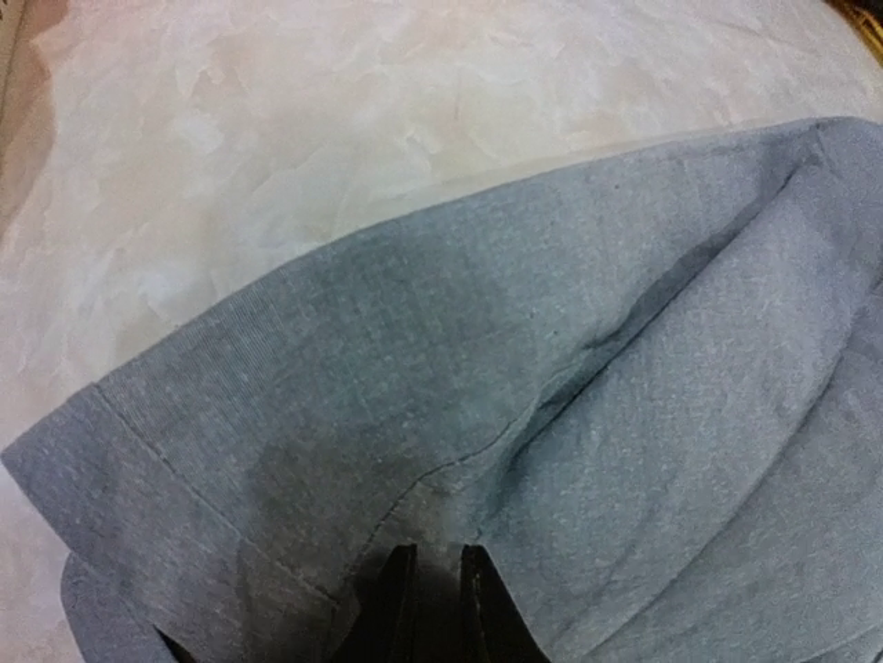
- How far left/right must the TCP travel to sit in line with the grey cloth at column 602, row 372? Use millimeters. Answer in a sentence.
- Lining my fingers up with the grey cloth at column 602, row 372 takes a sideways move of 43 millimeters right.
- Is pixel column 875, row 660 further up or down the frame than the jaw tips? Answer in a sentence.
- Pixel column 875, row 660 is further down in the frame.
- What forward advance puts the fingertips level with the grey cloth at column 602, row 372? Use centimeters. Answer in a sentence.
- The grey cloth at column 602, row 372 lies ahead of the gripper tips, along the gripper axis, by 4 centimeters.
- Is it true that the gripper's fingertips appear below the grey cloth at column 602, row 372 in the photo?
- Yes.
